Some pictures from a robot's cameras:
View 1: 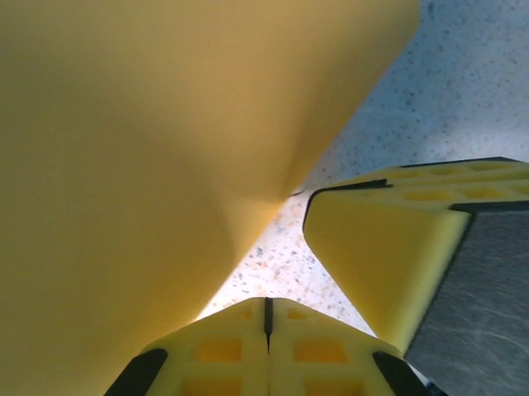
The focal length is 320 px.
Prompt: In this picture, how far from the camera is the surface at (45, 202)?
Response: Approximately 7.0 centimeters

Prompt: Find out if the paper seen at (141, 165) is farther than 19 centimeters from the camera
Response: No

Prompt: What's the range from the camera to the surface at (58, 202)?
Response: Approximately 7.2 centimeters

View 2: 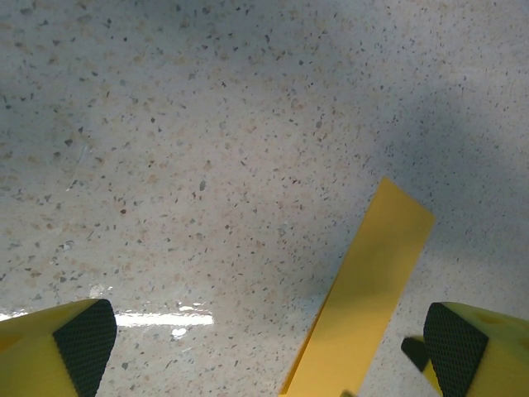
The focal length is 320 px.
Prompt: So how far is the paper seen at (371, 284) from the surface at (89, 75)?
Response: Approximately 25.2 centimeters

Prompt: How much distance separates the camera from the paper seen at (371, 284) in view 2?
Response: Approximately 27.6 centimeters

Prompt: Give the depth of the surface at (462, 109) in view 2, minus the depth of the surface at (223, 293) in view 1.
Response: 17.9 centimeters

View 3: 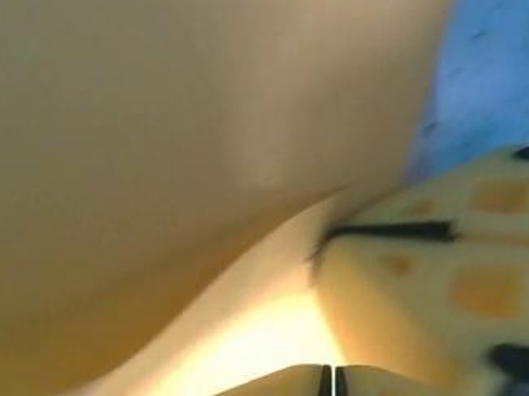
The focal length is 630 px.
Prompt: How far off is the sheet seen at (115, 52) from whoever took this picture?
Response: Approximately 6.9 centimeters

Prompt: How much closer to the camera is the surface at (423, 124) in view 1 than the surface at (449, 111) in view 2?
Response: 12.3 centimeters

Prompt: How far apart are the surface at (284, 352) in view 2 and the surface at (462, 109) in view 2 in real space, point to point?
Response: Approximately 26.2 centimeters

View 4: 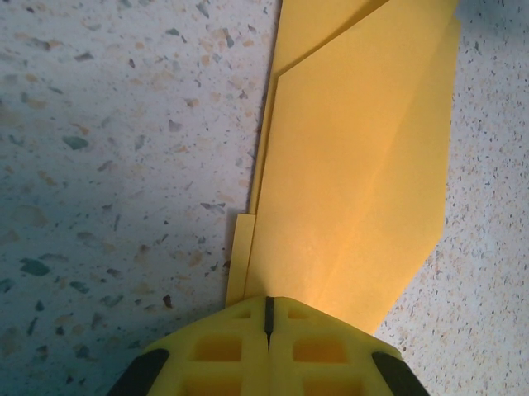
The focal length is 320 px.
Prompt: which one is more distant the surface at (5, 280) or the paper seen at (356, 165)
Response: The paper seen at (356, 165)

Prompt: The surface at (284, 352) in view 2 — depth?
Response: Approximately 23.7 centimeters

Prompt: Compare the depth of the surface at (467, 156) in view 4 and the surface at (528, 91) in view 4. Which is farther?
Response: The surface at (528, 91) in view 4

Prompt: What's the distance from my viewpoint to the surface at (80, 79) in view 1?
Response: Approximately 6.8 centimeters

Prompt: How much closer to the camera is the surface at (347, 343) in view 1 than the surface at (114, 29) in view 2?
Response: 6.9 centimeters

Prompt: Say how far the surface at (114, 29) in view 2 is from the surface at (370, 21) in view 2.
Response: Approximately 15.8 centimeters

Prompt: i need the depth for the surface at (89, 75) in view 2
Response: Approximately 13.3 centimeters

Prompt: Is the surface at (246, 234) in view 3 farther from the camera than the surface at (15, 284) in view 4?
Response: Yes

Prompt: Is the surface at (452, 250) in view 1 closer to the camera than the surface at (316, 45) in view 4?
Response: Yes

